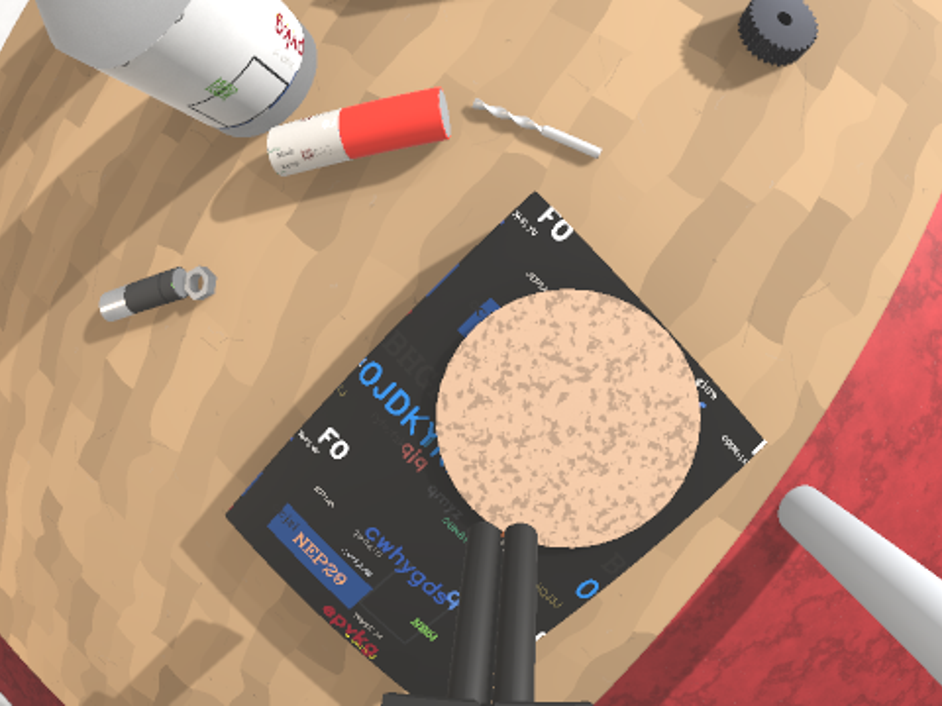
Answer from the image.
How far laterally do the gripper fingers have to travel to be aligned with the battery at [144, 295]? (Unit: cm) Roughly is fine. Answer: 16 centimetres left
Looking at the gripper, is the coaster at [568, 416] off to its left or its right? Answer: Right
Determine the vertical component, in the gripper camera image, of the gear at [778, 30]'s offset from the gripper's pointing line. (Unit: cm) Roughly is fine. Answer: 13 centimetres up
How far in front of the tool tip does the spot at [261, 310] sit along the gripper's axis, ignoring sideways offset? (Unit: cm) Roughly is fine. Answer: Approximately 10 centimetres
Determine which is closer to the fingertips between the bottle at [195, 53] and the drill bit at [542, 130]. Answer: The drill bit
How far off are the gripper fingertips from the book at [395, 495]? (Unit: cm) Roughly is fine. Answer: Approximately 7 centimetres
